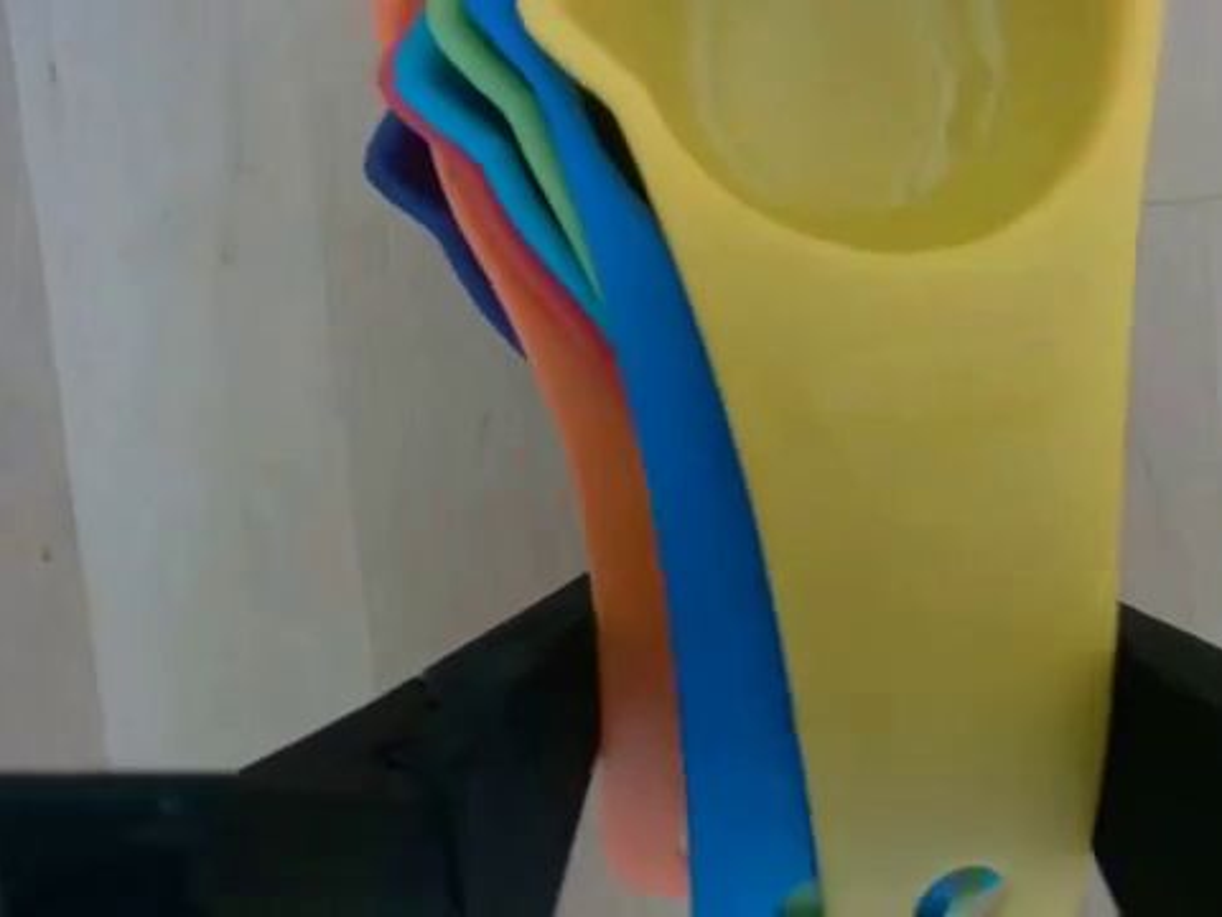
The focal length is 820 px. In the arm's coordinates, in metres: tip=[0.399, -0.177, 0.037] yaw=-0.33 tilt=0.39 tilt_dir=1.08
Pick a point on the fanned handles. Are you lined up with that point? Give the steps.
Fanned handles: at (882, 587)
Going straight down, the gripper lands at: (809, 599)
Gap right in the picture ≈ 0.001 m
Gap up in the picture ≈ 0.006 m
Picture right, in the arm's axes = (cos(yaw), sin(yaw)) = (cos(-0.33), sin(-0.33)) = (0.946, -0.324)
Picture up, in the arm's axes = (-sin(yaw), cos(yaw)) = (0.324, 0.946)
Move = gap right × picture right + gap up × picture up = 0.001 × (0.946, -0.324) + 0.006 × (0.324, 0.946) = (0.003, 0.005) m
Goal = tip + move = (0.399, -0.177) + (0.003, 0.005) = (0.402, -0.172) m
Distance to move = √(0.003² + 0.005²) = 0.006 m
Lined up (within 0.02 m)? 0.006 < 0.02, so yes
